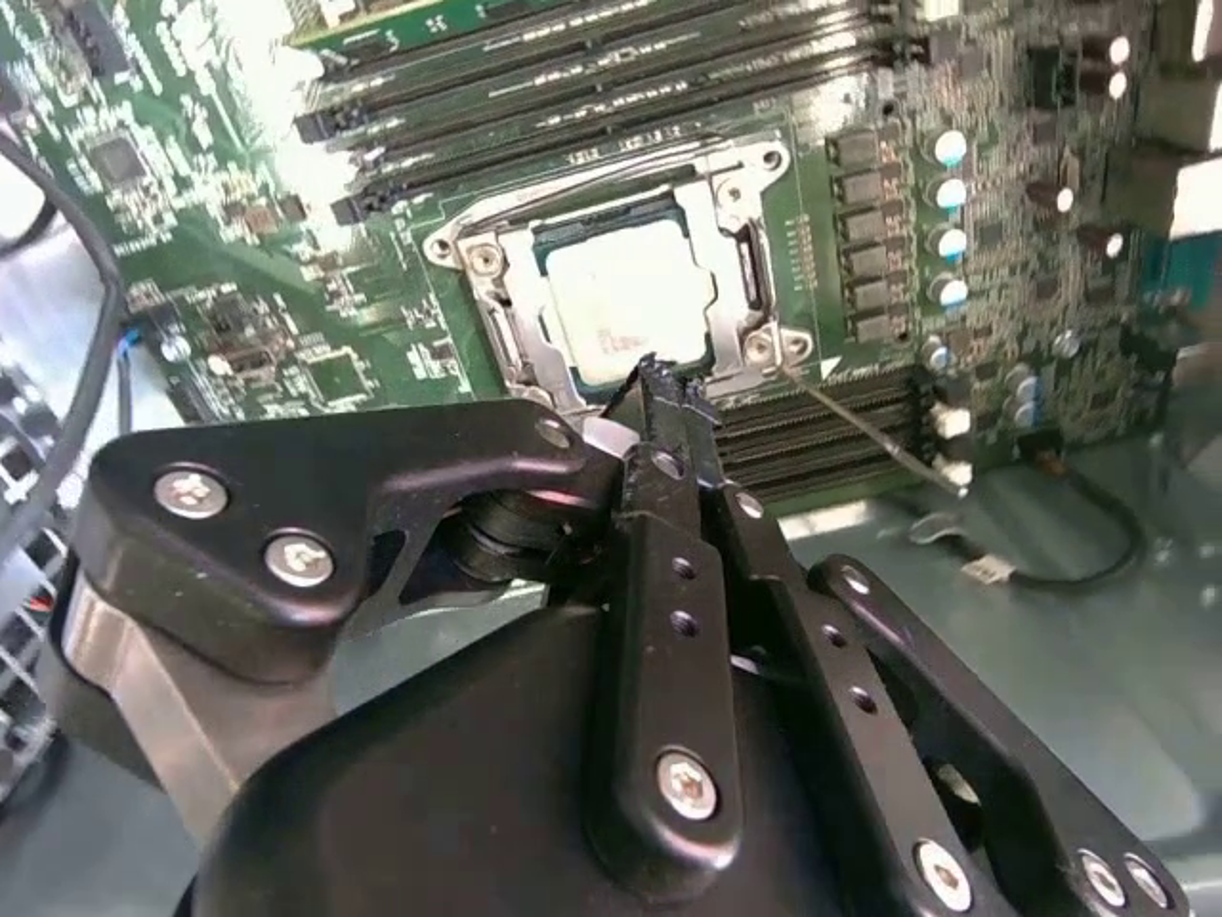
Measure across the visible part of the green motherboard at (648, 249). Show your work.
True size ≈ 29.3 cm
Edges: (117, 249), (1140, 249)
Size in the image = 1140 − 117 = 1023 px
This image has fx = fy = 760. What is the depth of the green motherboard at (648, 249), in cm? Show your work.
Distance = focal length × true size ÷ size in the image = 760 × 29.3 ÷ 1023 = 21.8 cm
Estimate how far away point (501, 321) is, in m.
0.22
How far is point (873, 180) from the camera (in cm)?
20.1
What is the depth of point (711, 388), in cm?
23.7
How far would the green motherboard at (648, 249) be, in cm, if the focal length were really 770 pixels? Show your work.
Distance = focal length × true size ÷ size in the image = 770 × 29.3 ÷ 1023 = 22.1 cm
